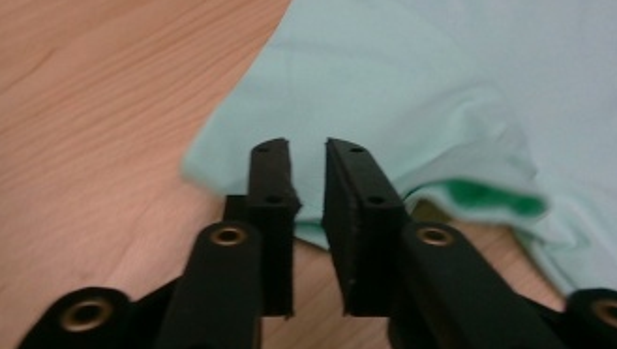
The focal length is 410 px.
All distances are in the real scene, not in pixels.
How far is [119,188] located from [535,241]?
0.456ft

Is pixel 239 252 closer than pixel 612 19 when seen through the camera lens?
Yes

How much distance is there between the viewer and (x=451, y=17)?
0.188 meters

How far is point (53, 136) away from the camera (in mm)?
154

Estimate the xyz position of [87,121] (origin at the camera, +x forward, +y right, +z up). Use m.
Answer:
(0.158, -0.090, 0.022)

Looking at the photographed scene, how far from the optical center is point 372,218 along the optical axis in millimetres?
80

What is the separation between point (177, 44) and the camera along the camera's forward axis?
17.8cm

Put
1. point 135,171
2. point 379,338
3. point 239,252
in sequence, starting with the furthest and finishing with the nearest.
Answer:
point 135,171 > point 379,338 > point 239,252

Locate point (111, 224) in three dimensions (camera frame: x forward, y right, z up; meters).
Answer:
(0.138, -0.070, -0.018)

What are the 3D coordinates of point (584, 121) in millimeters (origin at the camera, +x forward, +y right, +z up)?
(163, 104, 20)

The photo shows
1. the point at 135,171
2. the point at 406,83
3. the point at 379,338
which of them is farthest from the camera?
the point at 406,83

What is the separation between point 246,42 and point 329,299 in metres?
0.115

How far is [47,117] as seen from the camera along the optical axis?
159 mm

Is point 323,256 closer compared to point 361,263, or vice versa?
point 361,263

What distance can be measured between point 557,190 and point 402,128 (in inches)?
2.24

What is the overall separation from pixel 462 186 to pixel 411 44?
0.074 m

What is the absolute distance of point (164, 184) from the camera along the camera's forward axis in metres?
0.146

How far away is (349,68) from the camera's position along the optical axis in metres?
0.173

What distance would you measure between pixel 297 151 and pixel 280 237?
7.8cm

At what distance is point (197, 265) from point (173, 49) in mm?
138

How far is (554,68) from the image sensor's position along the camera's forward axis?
0.175 metres

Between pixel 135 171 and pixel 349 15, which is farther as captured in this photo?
pixel 349 15

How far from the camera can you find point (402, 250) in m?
0.076
